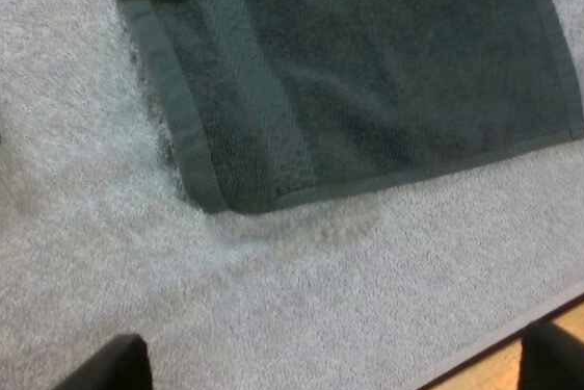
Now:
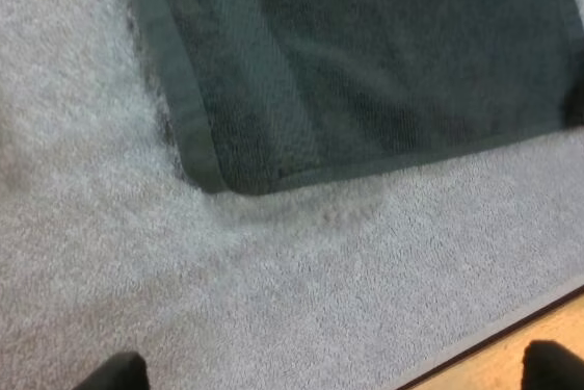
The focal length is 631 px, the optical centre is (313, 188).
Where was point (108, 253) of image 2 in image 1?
[114, 272]
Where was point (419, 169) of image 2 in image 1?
[413, 185]
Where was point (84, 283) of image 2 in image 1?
[92, 301]
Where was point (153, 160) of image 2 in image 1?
[156, 183]
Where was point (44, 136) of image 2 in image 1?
[52, 163]
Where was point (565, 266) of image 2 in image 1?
[561, 277]
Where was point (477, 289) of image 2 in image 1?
[474, 301]
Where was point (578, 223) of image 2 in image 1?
[571, 234]
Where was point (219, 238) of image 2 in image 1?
[221, 256]
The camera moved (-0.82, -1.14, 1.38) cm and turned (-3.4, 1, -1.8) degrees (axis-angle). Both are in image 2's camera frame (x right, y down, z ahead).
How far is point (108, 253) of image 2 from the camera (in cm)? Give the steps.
In image 1: (114, 272)
Lens distortion: small
Corrected for the turn = (114, 272) rotated by (3.4, -1, 1.8) degrees = (101, 228)
Parallax in y = 228 - 253 = -25 px
Pixels from centre = 228 - 188 = 40 px
Depth = (focal length * move down - pixels from centre * move ahead) / parallax = (631 * (-1.14) - 40 * 1.38) / (-25) = (-719.34 - 55.2) / (-25) = -774.54 / (-25) = 31.0 cm
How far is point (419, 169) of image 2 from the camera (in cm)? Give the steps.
In image 1: (413, 185)
Lens distortion: small
Corrected for the turn = (413, 185) rotated by (3.4, -1, 1.8) degrees = (403, 151)
Parallax in y = 151 - 169 = -18 px
Pixels from centre = 151 - 188 = -37 px
Depth = (focal length * move down - pixels from centre * move ahead) / parallax = (631 * (-1.14) - (-37) * 1.38) / (-18) = (-719.34 - (-51.06)) / (-18) = -668.28 / (-18) = 37.1 cm
